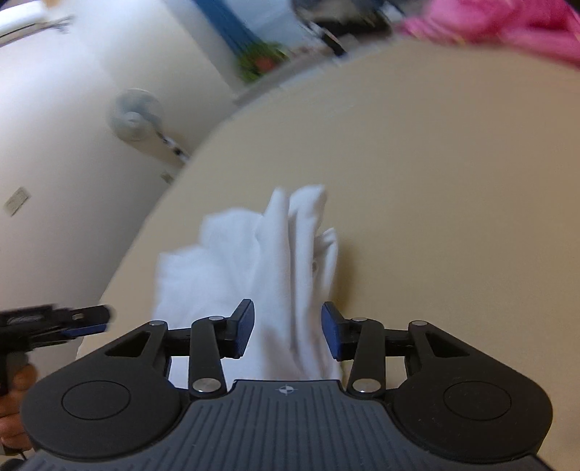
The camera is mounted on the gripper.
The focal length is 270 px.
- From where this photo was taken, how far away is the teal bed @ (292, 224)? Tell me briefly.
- This image doesn't seem to have a teal bed in it.
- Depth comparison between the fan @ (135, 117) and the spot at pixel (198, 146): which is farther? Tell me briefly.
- The spot at pixel (198, 146) is the farther one.
